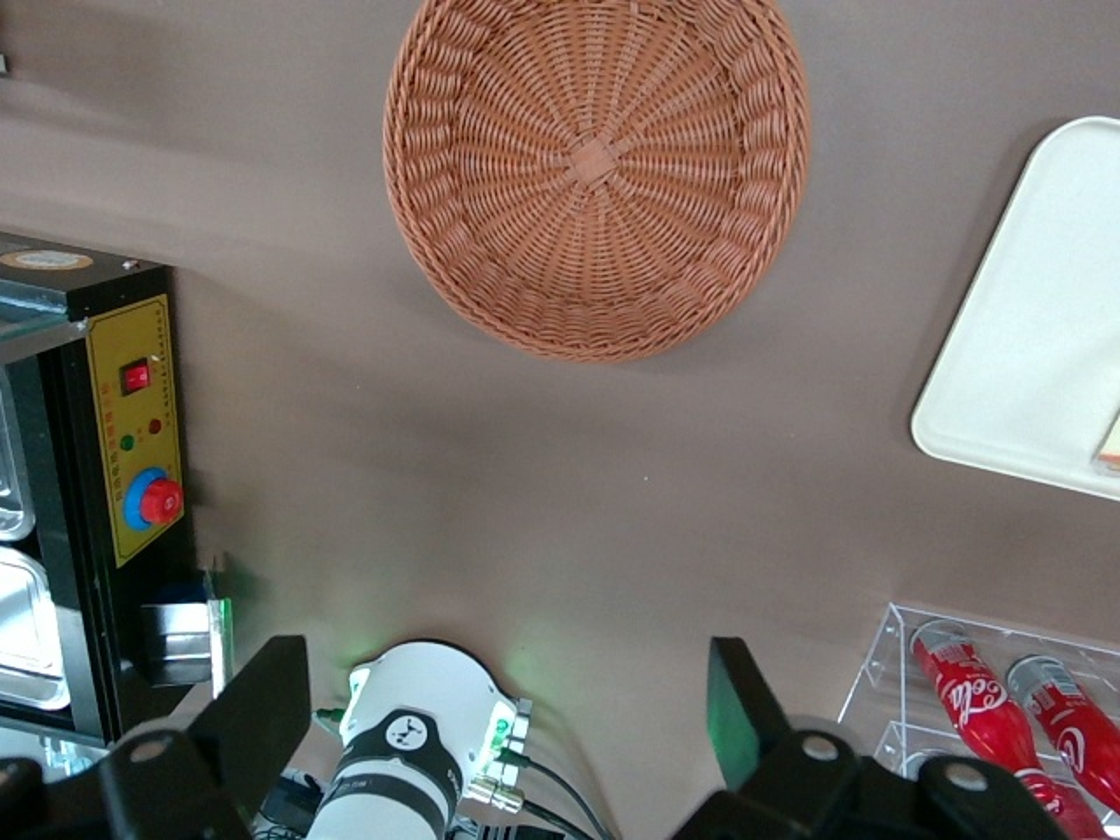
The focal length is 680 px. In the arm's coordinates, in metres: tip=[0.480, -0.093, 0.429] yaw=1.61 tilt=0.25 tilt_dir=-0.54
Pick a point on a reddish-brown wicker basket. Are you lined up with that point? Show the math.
Reddish-brown wicker basket: at (597, 158)
Spot straight below the gripper: (618, 304)
Error right in the image ~ -0.017 m
Error up in the image ~ 0.110 m
Image right, in the arm's axes = (cos(yaw), sin(yaw)) = (cos(1.61), sin(1.61)) = (-0.039, 0.999)
Image up, in the arm's axes = (-sin(yaw), cos(yaw)) = (-0.999, -0.039)
Move = error right * image right + error up * image up = -0.017 * (-0.039, 0.999) + 0.110 * (-0.999, -0.039) = (-0.109, -0.021) m
Goal = tip + move = (0.480, -0.093) + (-0.109, -0.021) = (0.371, -0.114) m
Distance to move = sqrt((-0.109)**2 + (-0.021)**2) = 0.111 m
Lined up (within 0.02 m)? 0.111 >= 0.02, so no
